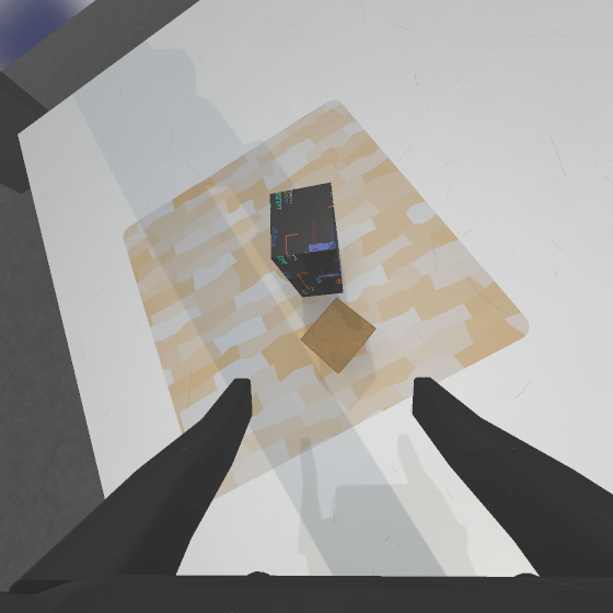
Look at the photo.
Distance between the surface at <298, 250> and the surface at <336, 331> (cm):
6.2 centimeters
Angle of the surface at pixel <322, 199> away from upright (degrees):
90 deg
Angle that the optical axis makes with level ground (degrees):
73 deg
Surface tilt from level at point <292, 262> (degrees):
90 deg
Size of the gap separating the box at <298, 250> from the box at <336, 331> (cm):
2.8 centimeters
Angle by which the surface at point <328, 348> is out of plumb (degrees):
90 deg
